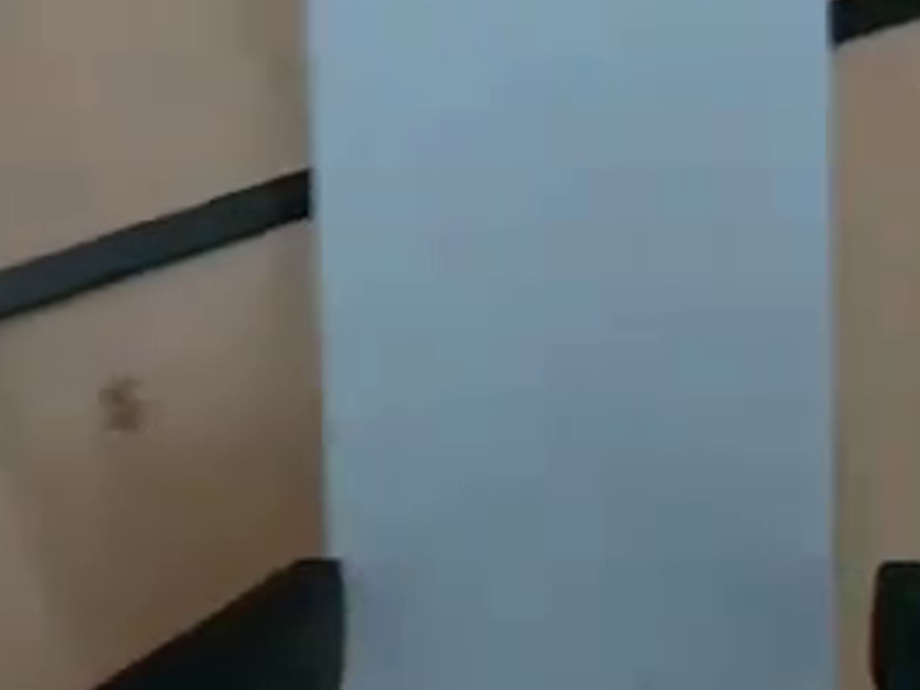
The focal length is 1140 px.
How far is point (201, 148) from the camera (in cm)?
12.7
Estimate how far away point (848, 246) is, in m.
0.127
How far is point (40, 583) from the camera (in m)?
0.128
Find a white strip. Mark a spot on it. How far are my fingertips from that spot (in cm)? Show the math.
Where the fingertips would meet: pixel (620, 599), depth: about 10.9 cm
White strip: pixel (571, 64), depth: about 11.6 cm
Ahead = object depth - fingertip depth = 11.6 - 10.9 = 0.7 cm
Right of the fingertips: about -0.4 cm
Down from the fingertips: about -5.4 cm
Total distance = sqrt(ahead^2 + right^2 + down^2) = sqrt(0.7^2 + (-0.4)^2 + (-5.4)^2) = 5.5 cm
